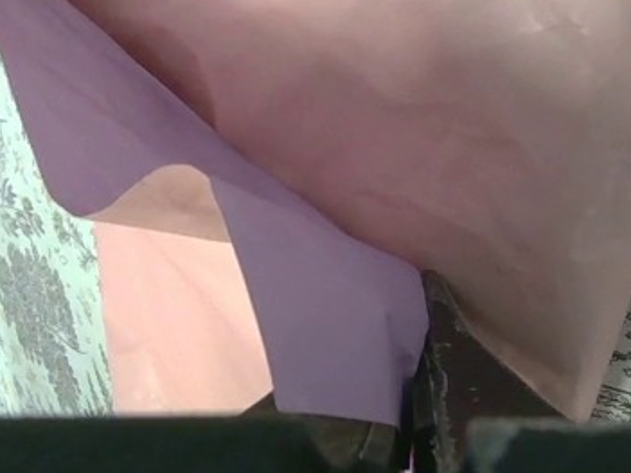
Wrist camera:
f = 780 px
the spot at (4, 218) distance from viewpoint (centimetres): 50.3
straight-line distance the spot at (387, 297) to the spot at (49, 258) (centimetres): 35.6
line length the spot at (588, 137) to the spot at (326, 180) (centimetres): 6.1
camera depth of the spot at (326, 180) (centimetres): 16.8
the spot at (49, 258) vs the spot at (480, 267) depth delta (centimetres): 29.8
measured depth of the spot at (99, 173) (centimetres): 15.6
